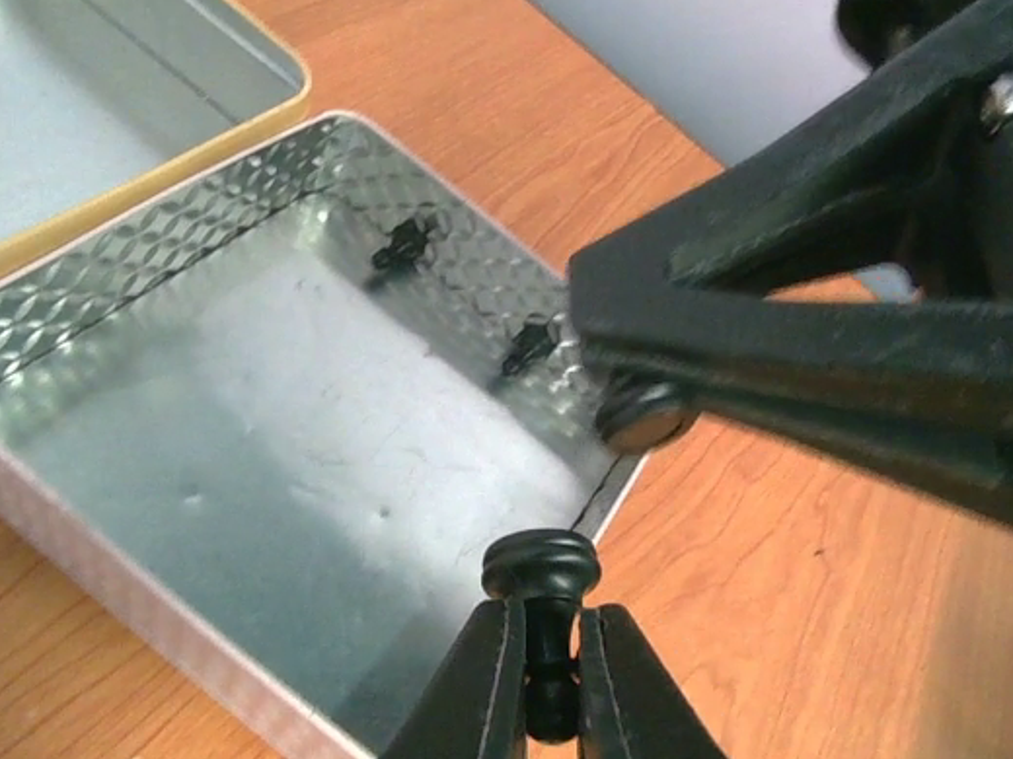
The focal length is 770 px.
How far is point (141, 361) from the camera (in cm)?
25.2
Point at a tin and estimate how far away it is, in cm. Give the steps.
Pixel: (160, 491)
Endpoints: (107, 606), (464, 199)
Size in the image = √((464 - 107)² + (606 - 199)²) = 541 px
Real size ≈ 17.9 cm
Depth = focal length × real size / size in the image = 770 × 17.9 / 541 = 25.5 cm
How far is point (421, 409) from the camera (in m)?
0.288
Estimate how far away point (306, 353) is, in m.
0.279
